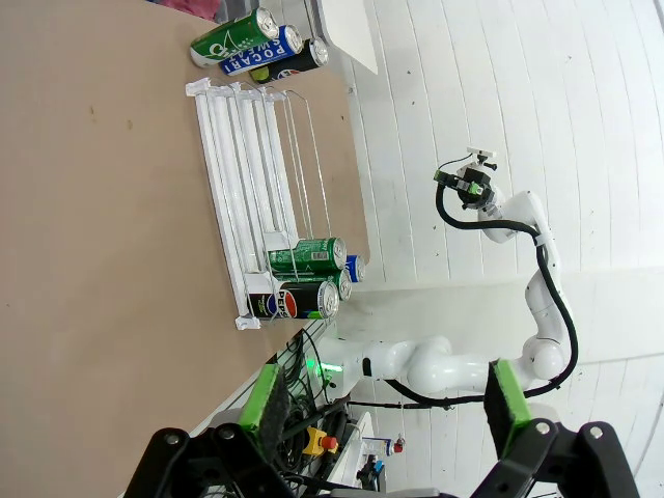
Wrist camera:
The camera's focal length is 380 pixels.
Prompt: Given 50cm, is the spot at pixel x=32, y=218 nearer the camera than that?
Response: Yes.

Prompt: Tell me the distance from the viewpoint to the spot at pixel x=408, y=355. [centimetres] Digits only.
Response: 100.4

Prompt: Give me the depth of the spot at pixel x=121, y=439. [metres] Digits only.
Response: 0.349

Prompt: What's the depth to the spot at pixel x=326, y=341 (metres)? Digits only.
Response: 1.120

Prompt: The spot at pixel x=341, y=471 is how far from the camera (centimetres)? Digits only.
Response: 109.1

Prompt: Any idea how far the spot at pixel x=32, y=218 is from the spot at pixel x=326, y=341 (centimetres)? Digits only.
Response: 93.4

